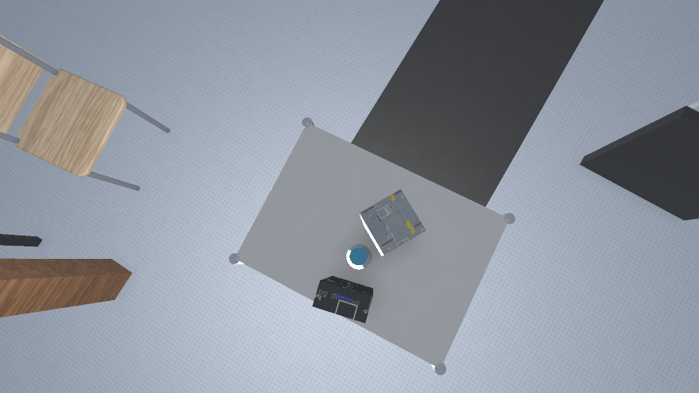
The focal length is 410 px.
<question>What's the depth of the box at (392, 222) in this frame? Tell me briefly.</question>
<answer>Close to 58.7 centimetres.</answer>
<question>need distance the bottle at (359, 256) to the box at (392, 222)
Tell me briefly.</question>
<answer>That's roughly 13.4 centimetres.</answer>
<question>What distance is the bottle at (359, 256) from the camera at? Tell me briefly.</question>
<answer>Close to 69.5 centimetres.</answer>
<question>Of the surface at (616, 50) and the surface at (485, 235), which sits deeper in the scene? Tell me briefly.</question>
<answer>The surface at (616, 50) is further away.</answer>
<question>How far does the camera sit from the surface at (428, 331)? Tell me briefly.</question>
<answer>It's roughly 75.6 centimetres from the lens.</answer>
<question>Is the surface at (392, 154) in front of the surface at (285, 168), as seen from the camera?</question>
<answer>No</answer>
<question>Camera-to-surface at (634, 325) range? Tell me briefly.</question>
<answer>211.7 centimetres from the camera.</answer>
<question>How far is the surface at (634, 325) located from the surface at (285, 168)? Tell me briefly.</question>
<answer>~218.1 centimetres</answer>
